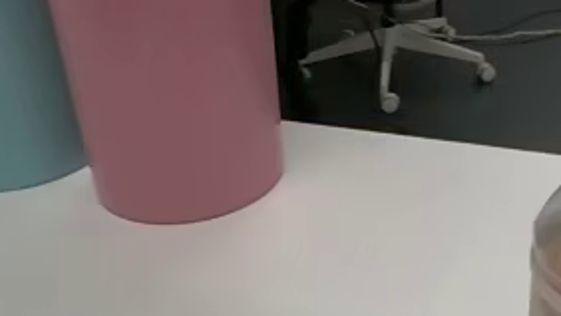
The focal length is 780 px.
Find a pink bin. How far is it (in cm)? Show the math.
Pixel: (162, 18)
Edge pixels: (63, 55), (271, 40)
Size in pixels = √((271 − 63)² + (55 − 40)²) = 209 px
Actual size ≈ 14.3 cm
Distance from the camera = focal length × actual size / size in pixels = 780 × 14.3 / 209 = 53.4 cm
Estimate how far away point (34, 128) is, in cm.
61.0
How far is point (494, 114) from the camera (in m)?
2.491
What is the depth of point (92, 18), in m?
0.495
